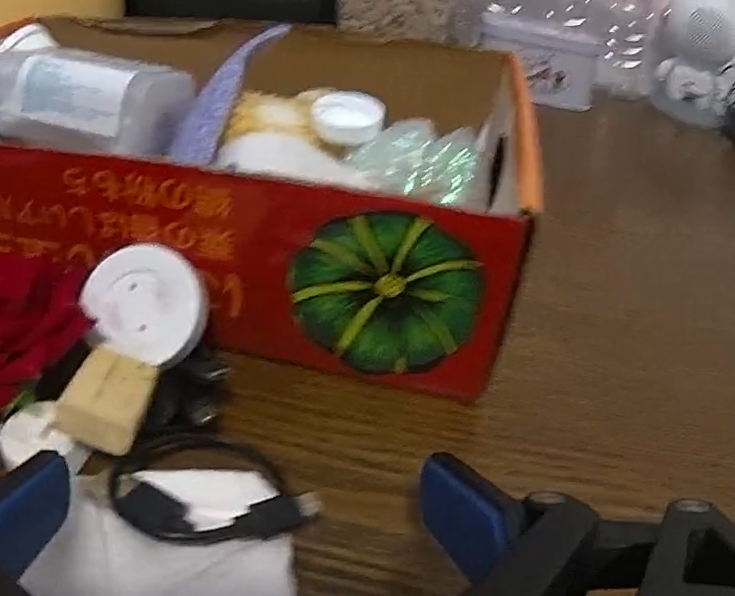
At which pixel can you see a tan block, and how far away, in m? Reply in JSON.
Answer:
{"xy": [105, 402], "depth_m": 0.165}

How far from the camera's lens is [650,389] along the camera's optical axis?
0.778 feet

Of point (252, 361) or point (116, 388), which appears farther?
point (252, 361)

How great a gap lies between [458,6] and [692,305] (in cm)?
34.8

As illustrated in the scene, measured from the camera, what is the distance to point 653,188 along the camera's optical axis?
1.353 feet

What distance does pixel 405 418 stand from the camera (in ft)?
0.69

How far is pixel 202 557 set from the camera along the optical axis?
14.7 cm

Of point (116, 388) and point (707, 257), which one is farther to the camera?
point (707, 257)

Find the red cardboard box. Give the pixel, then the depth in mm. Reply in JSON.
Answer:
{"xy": [159, 232], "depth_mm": 201}

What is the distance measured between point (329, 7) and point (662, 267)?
15.20 inches

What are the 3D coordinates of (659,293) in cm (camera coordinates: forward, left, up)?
(29.9, -14.2, 0.2)

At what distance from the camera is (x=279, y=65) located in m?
0.39

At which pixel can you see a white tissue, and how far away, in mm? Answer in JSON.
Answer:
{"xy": [177, 571], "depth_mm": 143}

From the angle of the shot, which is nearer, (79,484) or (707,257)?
(79,484)

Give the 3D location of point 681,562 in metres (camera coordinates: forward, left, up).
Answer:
(0.076, -0.043, -0.034)

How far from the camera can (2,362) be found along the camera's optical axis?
6.59 inches

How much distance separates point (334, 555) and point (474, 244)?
92 mm

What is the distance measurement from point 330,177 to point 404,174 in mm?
32

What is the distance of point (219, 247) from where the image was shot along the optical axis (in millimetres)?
200

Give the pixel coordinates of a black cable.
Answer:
(212, 509)

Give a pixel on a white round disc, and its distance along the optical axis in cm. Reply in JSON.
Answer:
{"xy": [145, 304], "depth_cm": 19.3}

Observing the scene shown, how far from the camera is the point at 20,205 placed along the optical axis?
0.21 meters
